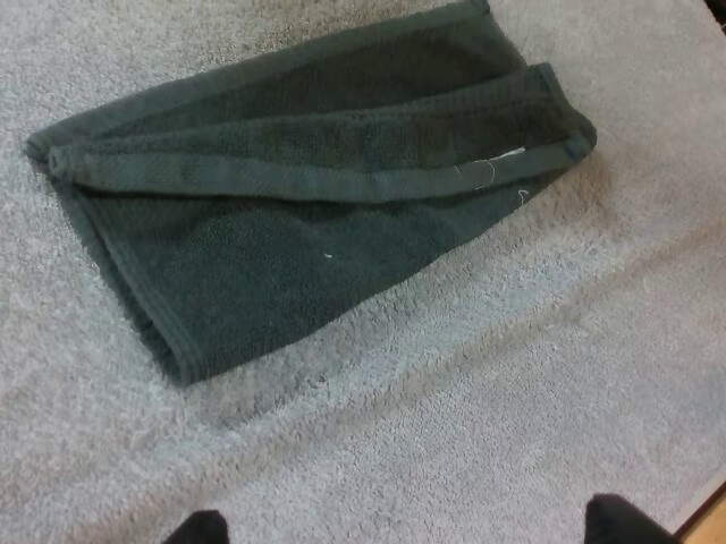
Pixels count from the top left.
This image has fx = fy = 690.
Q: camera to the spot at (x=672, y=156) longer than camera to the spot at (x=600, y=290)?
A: yes
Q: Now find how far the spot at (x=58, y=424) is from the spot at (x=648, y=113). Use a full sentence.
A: distance from the spot at (x=648, y=113) to the spot at (x=58, y=424) is roughly 39.7 cm
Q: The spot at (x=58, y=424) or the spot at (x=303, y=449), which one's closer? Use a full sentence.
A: From the camera's viewpoint, the closer of the spot at (x=303, y=449) and the spot at (x=58, y=424) is the spot at (x=58, y=424).
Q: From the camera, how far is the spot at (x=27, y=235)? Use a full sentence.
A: The spot at (x=27, y=235) sits 26.0 cm from the camera.
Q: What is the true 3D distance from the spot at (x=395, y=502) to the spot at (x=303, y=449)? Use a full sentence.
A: The segment joining the spot at (x=395, y=502) and the spot at (x=303, y=449) has a length of 4.7 cm.
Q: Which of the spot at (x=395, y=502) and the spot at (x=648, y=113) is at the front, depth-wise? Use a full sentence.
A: Of the spot at (x=395, y=502) and the spot at (x=648, y=113), the lower depth value goes to the spot at (x=395, y=502).
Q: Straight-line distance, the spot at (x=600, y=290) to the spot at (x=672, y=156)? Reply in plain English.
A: Straight-line distance, the spot at (x=600, y=290) to the spot at (x=672, y=156): 13.0 cm.
